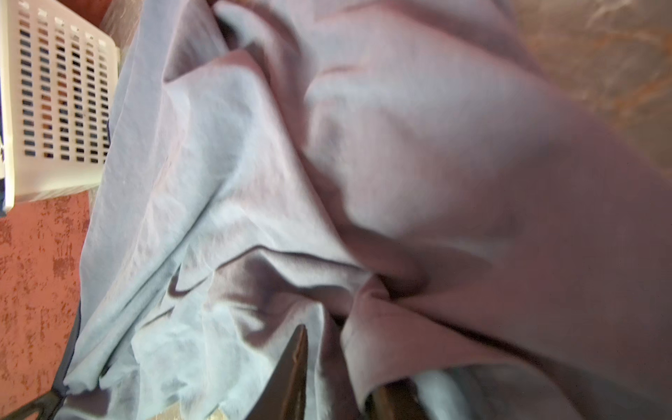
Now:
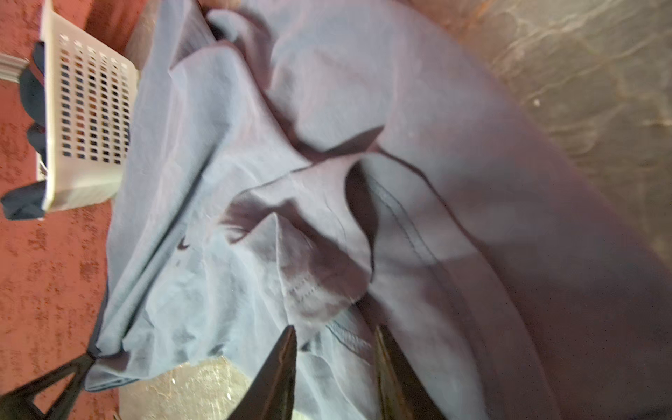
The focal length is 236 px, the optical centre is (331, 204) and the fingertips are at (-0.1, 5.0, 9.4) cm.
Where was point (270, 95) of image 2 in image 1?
[307, 152]
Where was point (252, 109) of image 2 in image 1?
[281, 165]
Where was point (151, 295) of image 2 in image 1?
[137, 333]
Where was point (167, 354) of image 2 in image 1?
[155, 402]
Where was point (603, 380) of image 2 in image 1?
out of view
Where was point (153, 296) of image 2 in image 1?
[138, 337]
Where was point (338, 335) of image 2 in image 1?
out of view
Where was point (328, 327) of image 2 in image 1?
out of view
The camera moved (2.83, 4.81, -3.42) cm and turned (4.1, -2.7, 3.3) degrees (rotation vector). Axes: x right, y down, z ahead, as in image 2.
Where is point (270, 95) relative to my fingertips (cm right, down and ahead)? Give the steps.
Same point in image 1: (307, 152)
Lens distortion: small
Corrected for the turn = (307, 152) rotated by (-4.1, 2.7, -3.3) degrees = (316, 171)
Shift in y = 171 − 95 = 76 px
Pixels from centre = 171 − 204 = -33 px
Depth = (focal length × move down − pixels from centre × move ahead) ÷ shift = (236 × 4.81 − (-33) × (-3.42)) ÷ 76 = (1135.16 − 112.86) ÷ 76 = 1022.3 ÷ 76 = 13.5 cm
Right of the camera ≈ -3.6 cm
Down from the camera ≈ -5.9 cm
From the fingertips = (right, down, depth) − fingertips = (-3.6, -5.9, 13.5) − (-0.1, 5.0, 9.4) = (-3.5, -10.9, 4.1) cm
Between the fingers? no
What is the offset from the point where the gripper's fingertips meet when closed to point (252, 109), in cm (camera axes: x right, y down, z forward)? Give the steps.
Same point in image 1: (281, 165)
Lens distortion: small
Corrected for the turn = (281, 165) rotated by (-4.1, 2.7, -3.3) degrees = (291, 185)
Shift in y = 185 − 109 = 76 px
Pixels from centre = 185 − 204 = -19 px
Depth = (focal length × move down − pixels from centre × move ahead) ÷ shift = (236 × 4.81 − (-19) × (-3.42)) ÷ 76 = (1135.16 − 64.98) ÷ 76 = 1070.18 ÷ 76 = 14.1 cm
Right of the camera ≈ -4.7 cm
Down from the camera ≈ -5.4 cm
From the fingertips = (right, down, depth) − fingertips = (-4.7, -5.4, 14.1) − (-0.1, 5.0, 9.4) = (-4.6, -10.4, 4.7) cm
Between the fingers? no
